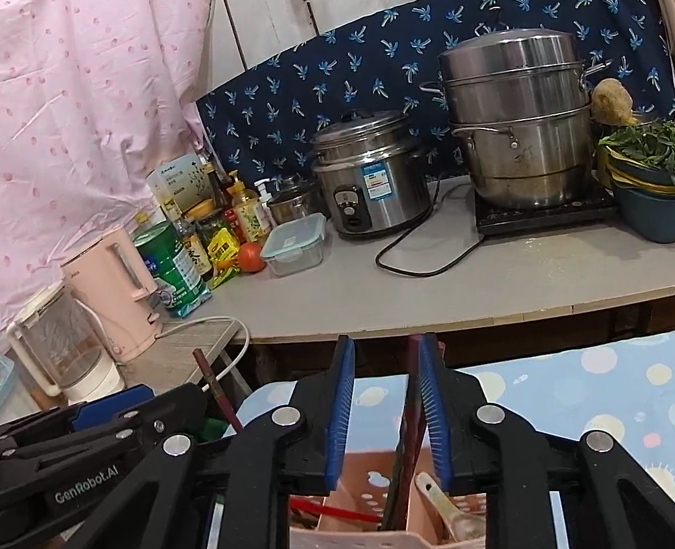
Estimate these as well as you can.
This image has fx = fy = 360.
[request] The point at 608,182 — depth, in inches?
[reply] 21.0 inches
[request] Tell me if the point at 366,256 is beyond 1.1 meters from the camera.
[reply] no
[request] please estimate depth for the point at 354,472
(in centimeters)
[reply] 24.6 centimeters
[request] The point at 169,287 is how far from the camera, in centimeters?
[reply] 77.8 centimeters
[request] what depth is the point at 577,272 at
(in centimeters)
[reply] 46.2 centimeters
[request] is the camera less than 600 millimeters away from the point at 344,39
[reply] no
